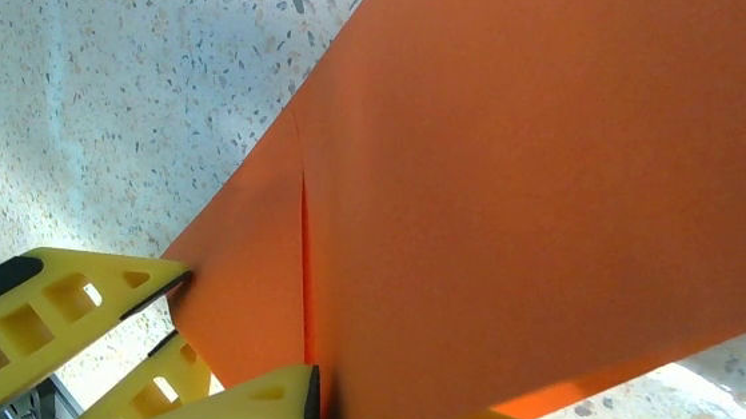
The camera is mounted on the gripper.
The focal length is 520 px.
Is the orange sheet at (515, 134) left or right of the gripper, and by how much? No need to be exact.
0.03 m to the right, approximately.
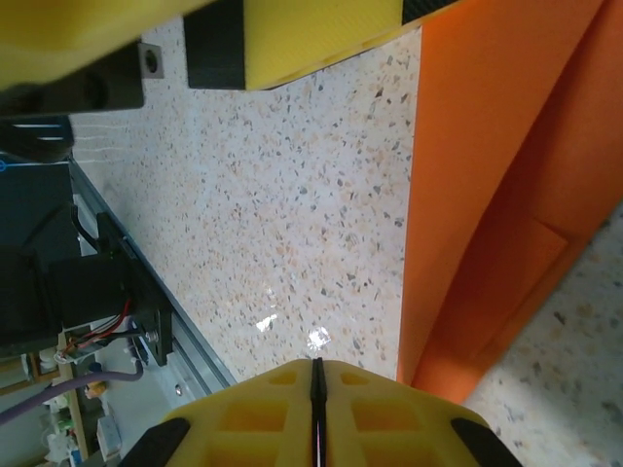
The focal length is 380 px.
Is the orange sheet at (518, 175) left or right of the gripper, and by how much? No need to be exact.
0.04 m to the right, approximately.
